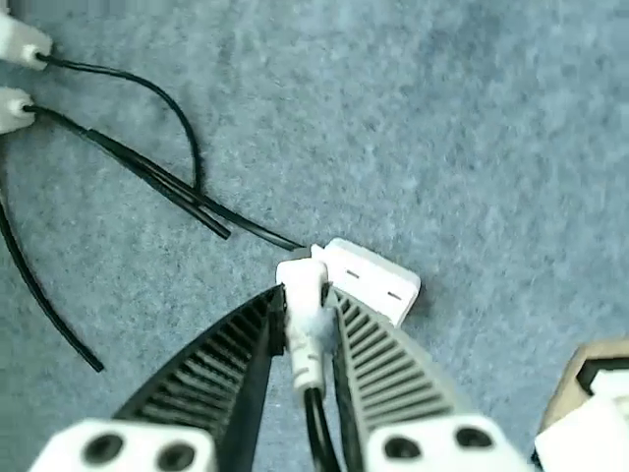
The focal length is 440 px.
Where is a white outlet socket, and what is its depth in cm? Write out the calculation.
Location: (372, 280)
Opposite edges: (324, 247), (412, 304)
Apparent size = sqrt((412 - 324)**2 + (304 - 247)**2) = 105 px
Physical size ~ 4.9 cm
Distance from the camera = focal length * physical size / apparent size = 440 * 4.9 / 105 = 20.5 cm
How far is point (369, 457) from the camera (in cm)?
7.2
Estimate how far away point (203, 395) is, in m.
0.087
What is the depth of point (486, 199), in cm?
20.3
